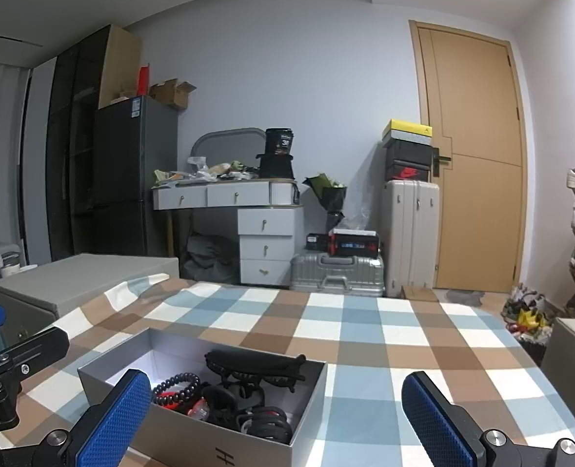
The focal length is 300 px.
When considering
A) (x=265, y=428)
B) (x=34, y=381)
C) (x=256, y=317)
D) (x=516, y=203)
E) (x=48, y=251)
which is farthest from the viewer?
(x=48, y=251)

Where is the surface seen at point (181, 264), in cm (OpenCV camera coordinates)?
(-73.4, 20.1, 199.5)

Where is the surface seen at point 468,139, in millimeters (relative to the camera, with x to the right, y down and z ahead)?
(1313, -747, 1849)

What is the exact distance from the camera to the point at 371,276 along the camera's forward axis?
1.409 metres

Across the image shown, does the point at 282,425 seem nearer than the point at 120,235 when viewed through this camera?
Yes

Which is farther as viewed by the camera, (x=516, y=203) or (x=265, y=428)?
(x=516, y=203)

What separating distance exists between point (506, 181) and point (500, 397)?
2.210 meters

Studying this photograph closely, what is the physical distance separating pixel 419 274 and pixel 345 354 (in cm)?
138.2

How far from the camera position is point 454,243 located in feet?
6.439

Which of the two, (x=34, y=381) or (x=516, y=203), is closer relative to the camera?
(x=34, y=381)

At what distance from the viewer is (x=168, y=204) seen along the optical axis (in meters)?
1.858

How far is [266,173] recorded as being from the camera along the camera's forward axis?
1.784 m

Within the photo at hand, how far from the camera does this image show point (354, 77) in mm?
1961

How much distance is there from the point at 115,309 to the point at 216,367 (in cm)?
33.5

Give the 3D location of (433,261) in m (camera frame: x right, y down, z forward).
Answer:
(0.811, 0.130, 1.534)

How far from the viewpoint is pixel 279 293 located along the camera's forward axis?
57.4 cm

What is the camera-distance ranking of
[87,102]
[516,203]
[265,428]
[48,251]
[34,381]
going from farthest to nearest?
[48,251] → [87,102] → [516,203] → [34,381] → [265,428]

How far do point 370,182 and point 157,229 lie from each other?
5.016ft

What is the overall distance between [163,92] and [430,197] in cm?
206.3

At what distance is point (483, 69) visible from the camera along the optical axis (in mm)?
1736

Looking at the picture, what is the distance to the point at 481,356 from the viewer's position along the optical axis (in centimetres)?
31.3

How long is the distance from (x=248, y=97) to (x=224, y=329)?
2.096 metres

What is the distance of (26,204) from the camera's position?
2.210m
